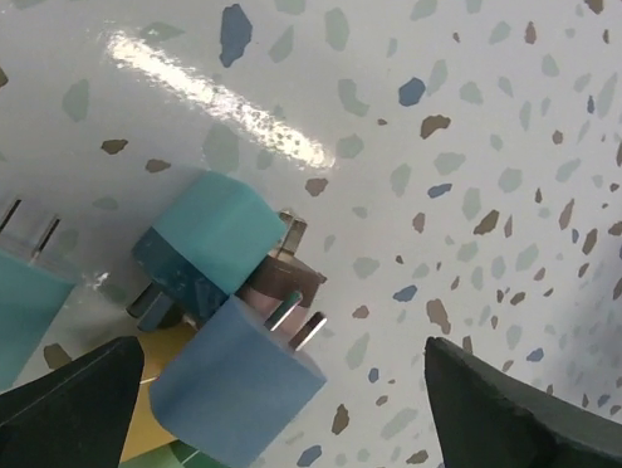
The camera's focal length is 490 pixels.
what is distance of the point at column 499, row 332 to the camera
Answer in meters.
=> Around 0.317 meters
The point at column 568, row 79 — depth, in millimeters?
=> Around 283 millimeters
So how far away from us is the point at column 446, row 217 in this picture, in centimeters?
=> Around 26.4 centimeters
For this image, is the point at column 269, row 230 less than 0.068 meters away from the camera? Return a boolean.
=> False
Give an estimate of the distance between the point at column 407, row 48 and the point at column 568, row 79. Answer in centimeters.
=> Around 11.9 centimeters
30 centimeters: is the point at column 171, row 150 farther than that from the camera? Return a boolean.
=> False
